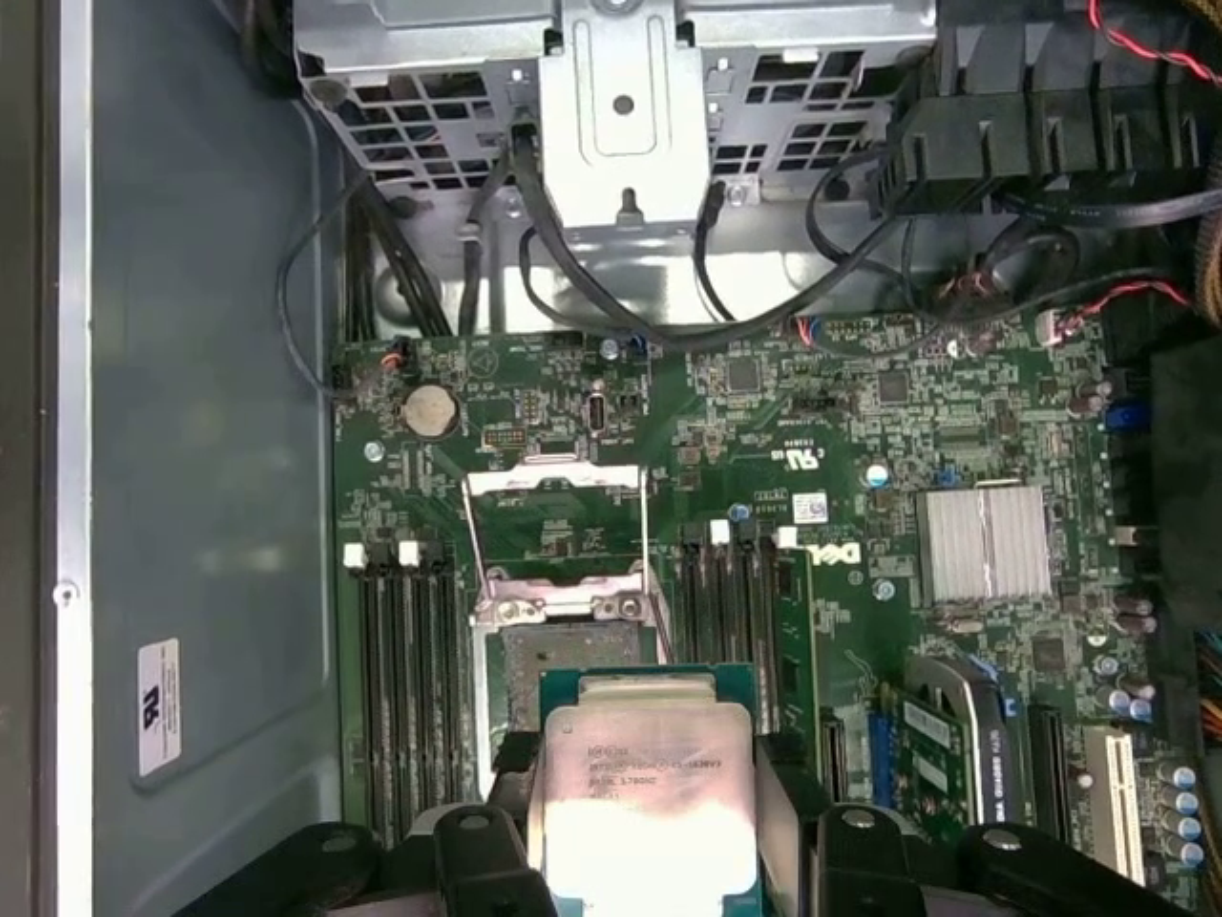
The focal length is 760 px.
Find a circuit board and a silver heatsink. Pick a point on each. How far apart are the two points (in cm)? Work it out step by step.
Circuit board: at (774, 438), depth ≈ 29.4 cm
Silver heatsink: at (986, 533), depth ≈ 28.1 cm
Difference in the image plane ≈ 8.5 cm
Depth difference = 29.4 − 28.1 = 1.3 cm
Distance = √(difference in the image plane² + depth difference²) = √(8.5² + 1.3²) = 8.6 cm
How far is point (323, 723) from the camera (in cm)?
27.8
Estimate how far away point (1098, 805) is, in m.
0.28
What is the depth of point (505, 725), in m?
0.29
